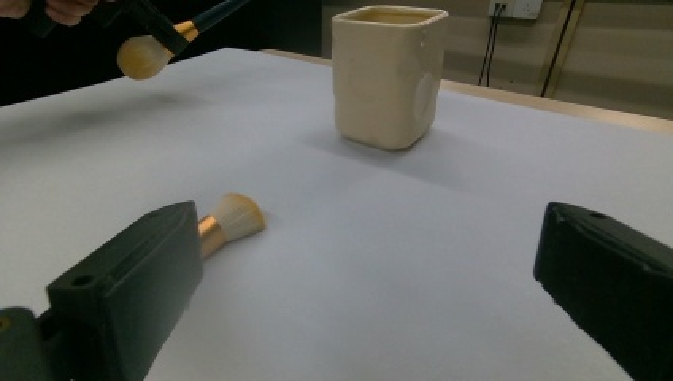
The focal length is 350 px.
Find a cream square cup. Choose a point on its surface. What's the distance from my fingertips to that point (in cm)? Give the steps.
Where the fingertips would meet: at (363, 209), depth ≈ 11.2 cm
Cream square cup: at (389, 37), depth ≈ 25.7 cm
Forward = object depth - fingertip depth = 25.7 - 11.2 = 14.5 cm
Right of the fingertips ≈ 3.1 cm
Down from the fingertips ≈ -12.0 cm
Distance = sqrt(forward^2 + right^2 + down^2) = sqrt(14.5^2 + 3.1^2 + (-12.0)^2) = 19.1 cm
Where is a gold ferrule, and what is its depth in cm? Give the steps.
Location: (213, 237)
Opposite edges: (210, 216), (214, 250)
Apparent size = sqrt((214 - 210)^2 + (250 - 216)^2) = 34 px
True size ≈ 2.2 cm
Distance = focal length * true size / apparent size = 350 * 2.2 / 34 = 22.6 cm
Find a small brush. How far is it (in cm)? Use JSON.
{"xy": [143, 56], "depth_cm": 38.5}
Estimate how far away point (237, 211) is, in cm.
22.0
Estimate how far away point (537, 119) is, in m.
0.37
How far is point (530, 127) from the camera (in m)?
0.35
